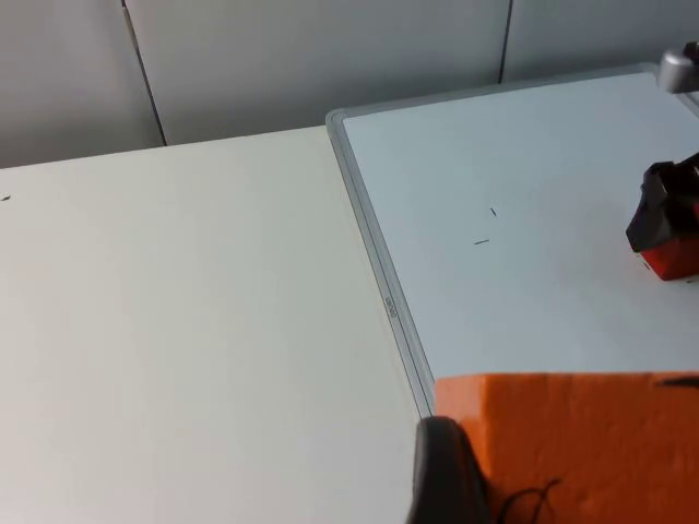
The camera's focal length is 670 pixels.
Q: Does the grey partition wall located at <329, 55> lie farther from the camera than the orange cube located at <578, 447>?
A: yes
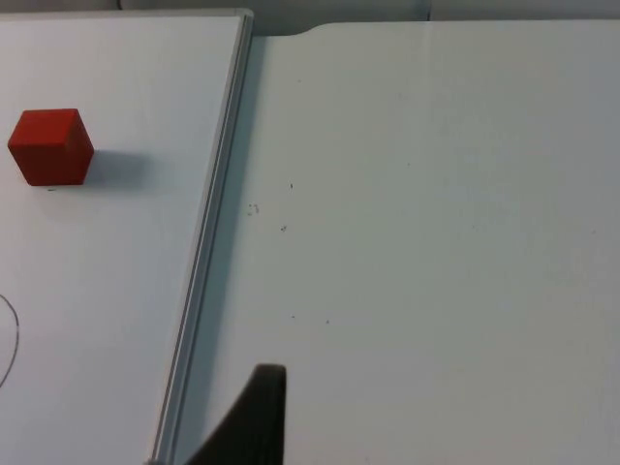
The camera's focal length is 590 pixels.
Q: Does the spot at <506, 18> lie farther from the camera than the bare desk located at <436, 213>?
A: yes
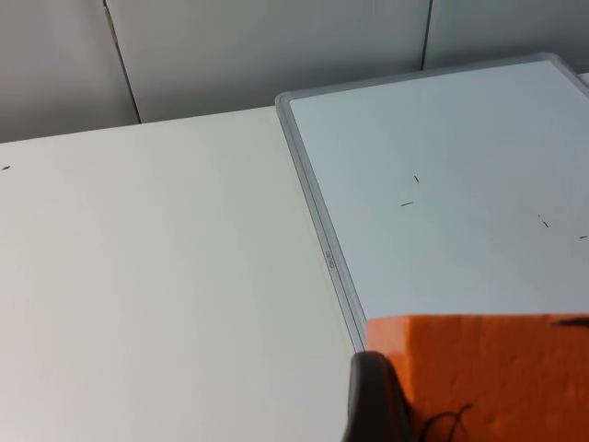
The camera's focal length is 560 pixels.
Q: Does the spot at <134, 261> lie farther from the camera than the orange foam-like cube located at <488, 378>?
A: yes
